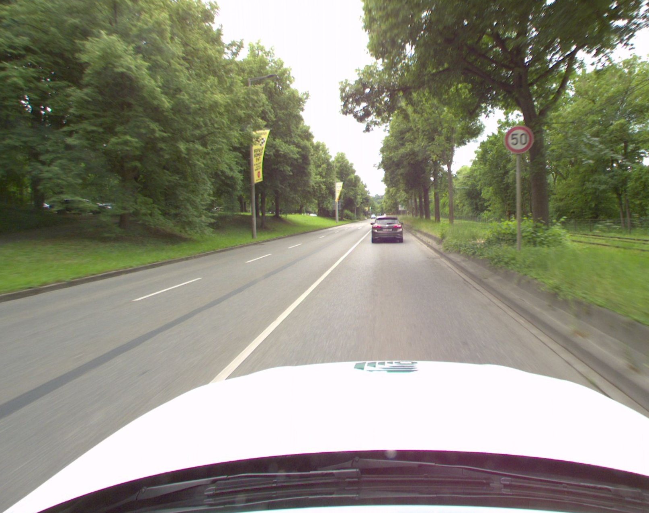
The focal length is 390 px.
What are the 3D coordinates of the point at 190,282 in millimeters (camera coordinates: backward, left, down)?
(-10115, 3137, 572)

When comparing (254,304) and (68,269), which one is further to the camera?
(68,269)

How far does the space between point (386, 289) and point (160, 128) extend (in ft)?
43.4

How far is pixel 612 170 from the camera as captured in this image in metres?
26.5

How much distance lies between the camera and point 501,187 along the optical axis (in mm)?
52182

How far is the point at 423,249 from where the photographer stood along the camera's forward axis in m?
16.3

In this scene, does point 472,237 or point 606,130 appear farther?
point 606,130

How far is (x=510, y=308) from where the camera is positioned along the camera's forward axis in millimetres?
5881

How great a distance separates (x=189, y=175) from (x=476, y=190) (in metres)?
63.2

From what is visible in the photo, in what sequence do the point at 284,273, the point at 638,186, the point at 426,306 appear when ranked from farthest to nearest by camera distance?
the point at 638,186, the point at 284,273, the point at 426,306

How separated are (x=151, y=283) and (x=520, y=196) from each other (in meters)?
51.5

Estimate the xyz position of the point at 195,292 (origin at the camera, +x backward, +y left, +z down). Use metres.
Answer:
(-8.57, 2.55, 0.69)

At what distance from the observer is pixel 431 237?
20.7 metres

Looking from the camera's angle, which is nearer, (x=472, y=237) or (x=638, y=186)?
(x=472, y=237)

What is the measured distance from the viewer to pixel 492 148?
53.3 meters

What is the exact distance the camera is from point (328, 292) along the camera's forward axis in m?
7.83

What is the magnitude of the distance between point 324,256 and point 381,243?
23.4 ft

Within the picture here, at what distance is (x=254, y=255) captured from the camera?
1660cm

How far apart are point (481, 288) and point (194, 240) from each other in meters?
19.7

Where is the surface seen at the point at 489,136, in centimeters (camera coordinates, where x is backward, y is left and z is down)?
(-5318, -2434, -1744)

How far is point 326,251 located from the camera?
16884 mm

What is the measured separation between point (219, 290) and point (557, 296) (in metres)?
6.45

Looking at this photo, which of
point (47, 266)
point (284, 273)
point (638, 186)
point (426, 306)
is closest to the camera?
point (426, 306)
